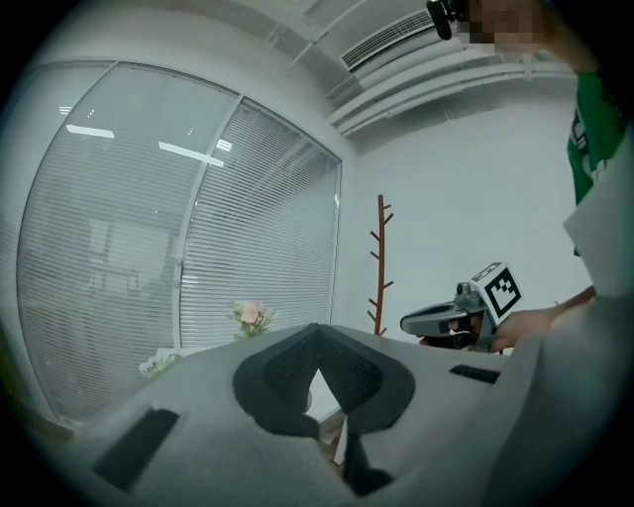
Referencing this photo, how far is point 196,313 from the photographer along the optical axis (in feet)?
1.98

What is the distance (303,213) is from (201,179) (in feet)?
2.31

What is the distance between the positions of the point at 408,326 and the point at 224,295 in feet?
2.71

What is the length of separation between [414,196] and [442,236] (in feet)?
1.39

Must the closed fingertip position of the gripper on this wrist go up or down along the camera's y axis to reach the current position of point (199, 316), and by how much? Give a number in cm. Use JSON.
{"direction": "down", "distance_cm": 27.4}

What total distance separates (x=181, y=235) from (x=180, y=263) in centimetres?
13.6

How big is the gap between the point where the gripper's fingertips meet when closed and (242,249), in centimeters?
81.6

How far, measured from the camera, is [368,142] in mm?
1604

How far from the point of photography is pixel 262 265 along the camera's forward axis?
2.861 ft

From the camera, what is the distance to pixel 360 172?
1.59 m

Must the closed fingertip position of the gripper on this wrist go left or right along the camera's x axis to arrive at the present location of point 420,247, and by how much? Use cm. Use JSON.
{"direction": "right", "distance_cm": 79.2}

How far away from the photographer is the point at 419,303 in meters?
0.95

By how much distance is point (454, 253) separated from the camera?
0.84 metres

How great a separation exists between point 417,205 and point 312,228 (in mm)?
905

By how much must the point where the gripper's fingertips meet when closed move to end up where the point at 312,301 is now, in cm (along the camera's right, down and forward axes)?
(-4.5, 33.2, 101.9)

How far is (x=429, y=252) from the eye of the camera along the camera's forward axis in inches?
38.31

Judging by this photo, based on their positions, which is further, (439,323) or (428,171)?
(428,171)

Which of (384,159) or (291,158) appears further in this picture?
(384,159)

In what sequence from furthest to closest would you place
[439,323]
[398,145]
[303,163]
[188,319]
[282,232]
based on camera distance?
1. [398,145]
2. [303,163]
3. [282,232]
4. [188,319]
5. [439,323]

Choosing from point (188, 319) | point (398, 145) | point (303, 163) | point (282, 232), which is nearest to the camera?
point (188, 319)

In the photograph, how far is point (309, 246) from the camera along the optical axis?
1.14m

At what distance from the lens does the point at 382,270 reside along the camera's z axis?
853 millimetres

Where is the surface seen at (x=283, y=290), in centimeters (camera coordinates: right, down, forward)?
(-22.3, 25.7, 96.3)

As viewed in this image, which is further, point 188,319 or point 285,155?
point 285,155

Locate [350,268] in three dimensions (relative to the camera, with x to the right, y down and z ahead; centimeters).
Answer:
(30.8, 15.8, 137.9)

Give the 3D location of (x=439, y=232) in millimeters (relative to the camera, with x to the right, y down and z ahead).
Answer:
(919, -150, 942)

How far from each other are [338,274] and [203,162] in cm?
123.5
